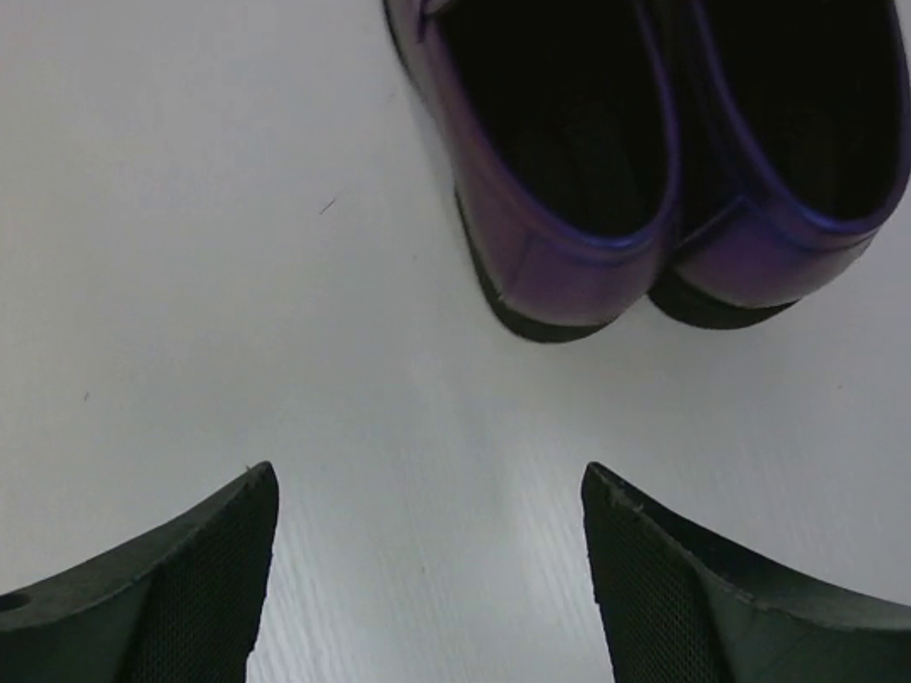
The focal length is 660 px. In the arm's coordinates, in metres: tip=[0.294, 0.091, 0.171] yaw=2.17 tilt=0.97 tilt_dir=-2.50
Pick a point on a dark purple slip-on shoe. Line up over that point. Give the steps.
Dark purple slip-on shoe: at (793, 87)
Where the gripper would land: (448, 466)
Error right in the image ~ 0.124 m
Error up in the image ~ 0.132 m
Image right, in the arm's axes = (cos(yaw), sin(yaw)) = (cos(2.17), sin(2.17)) = (-0.564, 0.826)
Image up, in the arm's axes = (-sin(yaw), cos(yaw)) = (-0.826, -0.564)
Move = error right * image right + error up * image up = 0.124 * (-0.564, 0.826) + 0.132 * (-0.826, -0.564) = (-0.179, 0.028) m
New position = tip + move = (0.294, 0.091) + (-0.179, 0.028) = (0.115, 0.119) m
Distance to move = sqrt((-0.179)**2 + 0.028**2) = 0.181 m
Lined up already (within 0.02 m)? 0.181 >= 0.02, so no
